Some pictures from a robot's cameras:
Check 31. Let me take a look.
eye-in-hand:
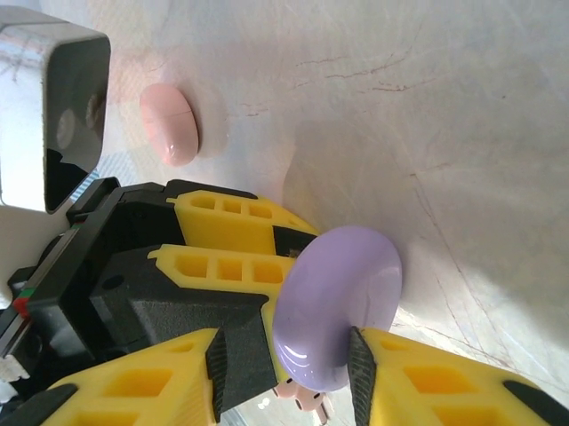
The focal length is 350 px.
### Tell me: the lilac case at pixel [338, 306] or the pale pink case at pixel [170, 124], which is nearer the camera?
The lilac case is closest.

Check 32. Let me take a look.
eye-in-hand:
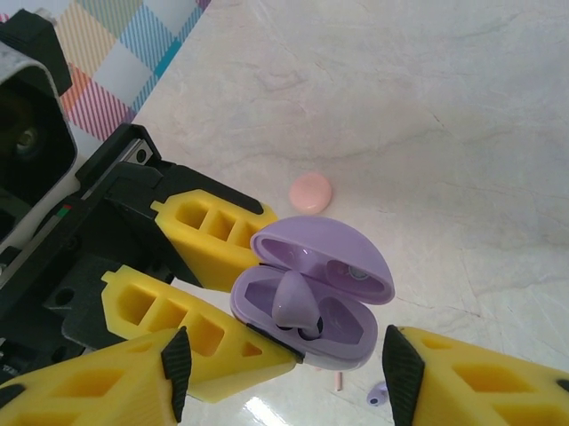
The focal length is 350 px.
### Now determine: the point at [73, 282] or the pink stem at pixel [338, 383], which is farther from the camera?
That would be the pink stem at pixel [338, 383].

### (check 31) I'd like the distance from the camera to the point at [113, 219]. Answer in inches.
4.9 in from the camera.

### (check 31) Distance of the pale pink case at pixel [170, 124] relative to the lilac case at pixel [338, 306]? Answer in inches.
~5.8 in

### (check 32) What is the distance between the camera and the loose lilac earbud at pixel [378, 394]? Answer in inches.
Estimated at 11.5 in.

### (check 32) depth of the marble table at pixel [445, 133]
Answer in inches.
Roughly 14.0 in.

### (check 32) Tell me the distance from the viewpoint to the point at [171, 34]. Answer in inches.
The camera is 28.0 in from the point at [171, 34].

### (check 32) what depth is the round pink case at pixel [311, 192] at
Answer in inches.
15.0 in.

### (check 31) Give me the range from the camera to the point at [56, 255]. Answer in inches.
It's roughly 4.5 in from the lens.

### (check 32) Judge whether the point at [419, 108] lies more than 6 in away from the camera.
yes

